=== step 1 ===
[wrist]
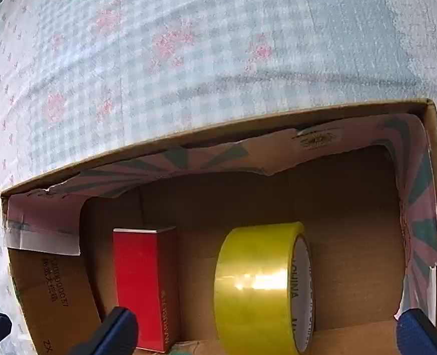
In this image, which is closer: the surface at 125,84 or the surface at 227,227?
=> The surface at 125,84 and the surface at 227,227 differ in depth, and the closer of them is the surface at 227,227.
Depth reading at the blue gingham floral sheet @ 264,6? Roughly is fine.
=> From the viewpoint of this photo, the blue gingham floral sheet @ 264,6 is 245 millimeters away.
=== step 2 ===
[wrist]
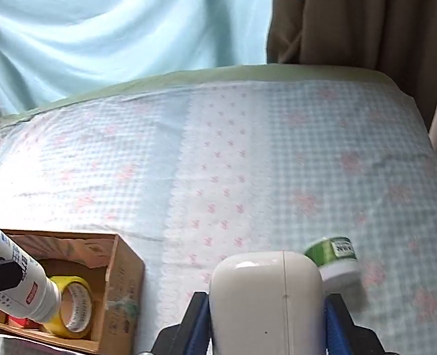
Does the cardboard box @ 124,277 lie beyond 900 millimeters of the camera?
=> No.
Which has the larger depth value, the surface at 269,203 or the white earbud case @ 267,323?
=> For the surface at 269,203 versus the white earbud case @ 267,323, the deeper object is the surface at 269,203.
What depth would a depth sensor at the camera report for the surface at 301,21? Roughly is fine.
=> The distance from the camera to the surface at 301,21 is 685 millimeters.
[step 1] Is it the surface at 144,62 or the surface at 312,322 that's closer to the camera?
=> Looking at the surface at 144,62 and the surface at 312,322, the camera sits closer to the surface at 312,322.
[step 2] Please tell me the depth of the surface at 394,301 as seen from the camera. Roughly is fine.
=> From the lens, the surface at 394,301 is about 352 millimeters away.
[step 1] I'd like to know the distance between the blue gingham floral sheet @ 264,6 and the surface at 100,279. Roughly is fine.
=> Between the blue gingham floral sheet @ 264,6 and the surface at 100,279, the distance is 308 millimeters.
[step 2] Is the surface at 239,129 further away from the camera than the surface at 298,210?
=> Yes.
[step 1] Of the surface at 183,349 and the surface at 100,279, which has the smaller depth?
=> Comparing how far the surface at 183,349 and the surface at 100,279 are from the camera, the nearer is the surface at 183,349.
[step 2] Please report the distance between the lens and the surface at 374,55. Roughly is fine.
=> The distance between the lens and the surface at 374,55 is 717 millimeters.
